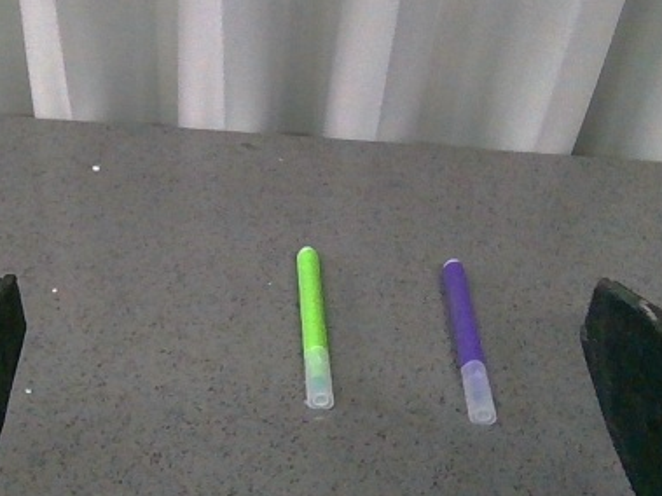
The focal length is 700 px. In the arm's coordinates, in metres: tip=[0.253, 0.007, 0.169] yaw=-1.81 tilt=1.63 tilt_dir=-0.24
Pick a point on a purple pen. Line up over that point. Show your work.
Purple pen: at (462, 311)
Spot straight below the gripper: below the picture
Gap right in the picture ≈ 0.153 m
Gap up in the picture ≈ 0.292 m
Picture right, in the arm's axes = (cos(yaw), sin(yaw)) = (cos(-1.81), sin(-1.81)) = (-0.237, -0.972)
Picture up, in the arm's axes = (-sin(yaw), cos(yaw)) = (0.972, -0.237)
Move = gap right × picture right + gap up × picture up = 0.153 × (-0.237, -0.972) + 0.292 × (0.972, -0.237) = (0.248, -0.218) m
New position = tip + move = (0.253, 0.007) + (0.248, -0.218) = (0.501, -0.211) m
Length of the move = √(0.248² + (-0.218)²) = 0.330 m
Lined up before the move (within 0.02 m)? 0.330 ≥ 0.02, so no
